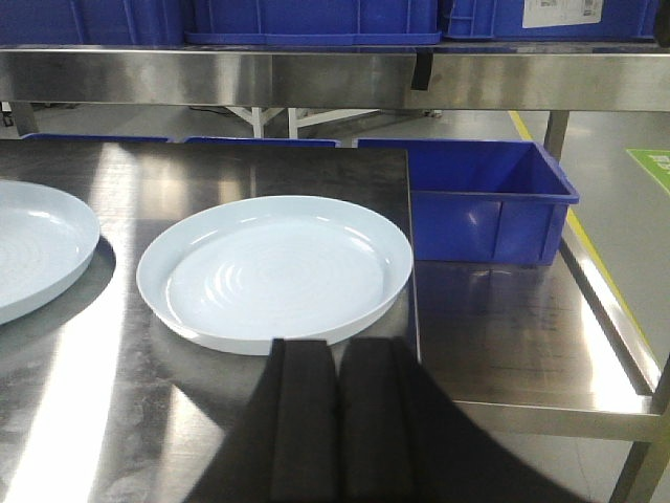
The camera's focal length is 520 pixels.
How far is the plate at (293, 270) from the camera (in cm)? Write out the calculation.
True span ≈ 17.7 cm
Endpoints: (141, 295), (411, 251)
Span in the image = √((411 - 141)² + (295 - 251)²) = 274 px
Depth = focal length · true span / span in the image = 520 · 17.7 / 274 = 33.6 cm
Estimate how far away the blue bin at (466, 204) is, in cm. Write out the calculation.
True span ≈ 25.4 cm
Endpoints: (465, 260), (468, 140)
Span in the image = √((468 - 465)² + (260 - 140)²) = 120 px
Depth = focal length · true span / span in the image = 520 · 25.4 / 120 = 110.1 cm
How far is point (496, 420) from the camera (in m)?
0.774
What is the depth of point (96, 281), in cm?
36.5
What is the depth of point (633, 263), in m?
1.714
